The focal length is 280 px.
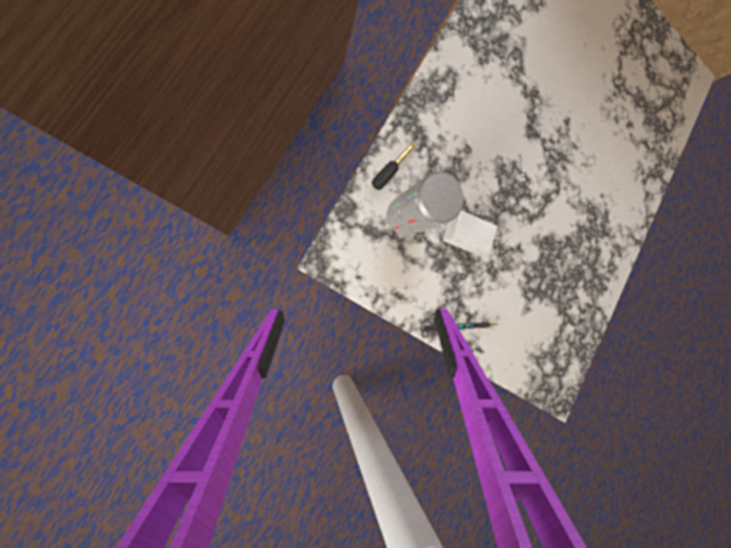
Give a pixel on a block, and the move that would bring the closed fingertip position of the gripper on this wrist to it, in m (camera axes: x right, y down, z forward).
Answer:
(470, 233), offset (0.178, -0.088, 0.318)

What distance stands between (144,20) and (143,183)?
23.9 centimetres

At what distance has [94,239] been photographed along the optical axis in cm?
100.1

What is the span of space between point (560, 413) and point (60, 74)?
2.888 feet

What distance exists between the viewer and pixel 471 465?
1.40 m

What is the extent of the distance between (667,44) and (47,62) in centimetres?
109.1

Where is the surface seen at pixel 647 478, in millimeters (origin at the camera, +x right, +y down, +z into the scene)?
(1754, 1274, 1717)

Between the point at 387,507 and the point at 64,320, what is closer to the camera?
the point at 387,507

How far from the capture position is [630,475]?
1680 mm

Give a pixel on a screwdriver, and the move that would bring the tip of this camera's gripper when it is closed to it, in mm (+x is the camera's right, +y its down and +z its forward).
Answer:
(390, 170), offset (43, -184, 294)

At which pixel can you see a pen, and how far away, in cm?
(464, 326), 48.2 cm

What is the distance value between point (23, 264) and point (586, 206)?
5.502ft

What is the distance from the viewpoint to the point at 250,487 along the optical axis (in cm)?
113.7

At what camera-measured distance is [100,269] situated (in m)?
1.01

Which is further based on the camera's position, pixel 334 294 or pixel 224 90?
pixel 334 294

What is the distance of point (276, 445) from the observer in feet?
3.81

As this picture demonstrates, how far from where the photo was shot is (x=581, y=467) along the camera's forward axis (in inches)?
62.32

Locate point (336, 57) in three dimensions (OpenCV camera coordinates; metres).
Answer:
(-0.115, -0.853, 1.088)

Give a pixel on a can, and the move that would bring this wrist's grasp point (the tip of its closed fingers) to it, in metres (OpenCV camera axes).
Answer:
[426,204], offset (0.078, -0.106, 0.199)

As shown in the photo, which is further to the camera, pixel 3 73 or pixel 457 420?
pixel 457 420

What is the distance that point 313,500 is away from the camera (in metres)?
1.20
